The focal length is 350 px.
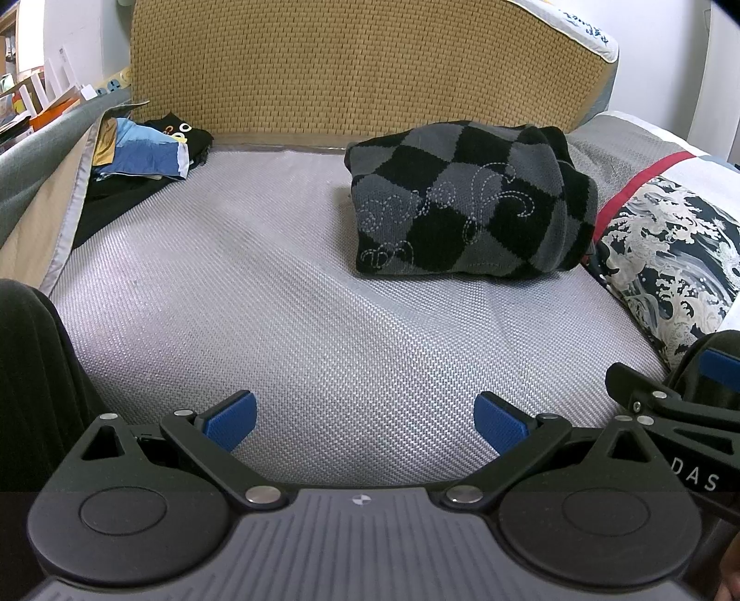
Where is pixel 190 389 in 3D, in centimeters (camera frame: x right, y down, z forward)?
(-14.2, 6.4, 24.9)

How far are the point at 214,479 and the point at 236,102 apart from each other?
0.772 m

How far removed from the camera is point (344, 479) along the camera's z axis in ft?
0.726

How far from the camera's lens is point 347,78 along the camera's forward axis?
0.592 m

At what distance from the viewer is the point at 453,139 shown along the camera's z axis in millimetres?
348

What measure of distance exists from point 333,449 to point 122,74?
97.6 centimetres

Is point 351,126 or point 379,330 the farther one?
point 351,126

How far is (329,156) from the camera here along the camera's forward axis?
60.5 cm

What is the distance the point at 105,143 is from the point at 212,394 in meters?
0.507

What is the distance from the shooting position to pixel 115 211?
16.56 inches

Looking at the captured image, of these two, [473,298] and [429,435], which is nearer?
[429,435]

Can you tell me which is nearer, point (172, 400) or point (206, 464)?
point (206, 464)

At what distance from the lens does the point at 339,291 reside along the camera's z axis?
33.3 centimetres

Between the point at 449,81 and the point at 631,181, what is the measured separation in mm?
425

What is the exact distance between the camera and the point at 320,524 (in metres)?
0.052

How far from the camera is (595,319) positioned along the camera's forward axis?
0.343 metres

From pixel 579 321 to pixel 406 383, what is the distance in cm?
22.7

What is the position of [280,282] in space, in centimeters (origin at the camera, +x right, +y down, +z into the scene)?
(-8.7, -2.8, 33.9)

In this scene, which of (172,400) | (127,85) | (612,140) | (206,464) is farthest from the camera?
(127,85)

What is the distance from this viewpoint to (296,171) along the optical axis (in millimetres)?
549

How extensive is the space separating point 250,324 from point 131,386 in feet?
0.414

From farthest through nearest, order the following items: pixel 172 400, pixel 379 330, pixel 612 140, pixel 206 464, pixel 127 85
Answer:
1. pixel 127 85
2. pixel 612 140
3. pixel 379 330
4. pixel 172 400
5. pixel 206 464

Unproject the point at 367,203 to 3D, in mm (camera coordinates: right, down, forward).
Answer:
(2, -103, 320)
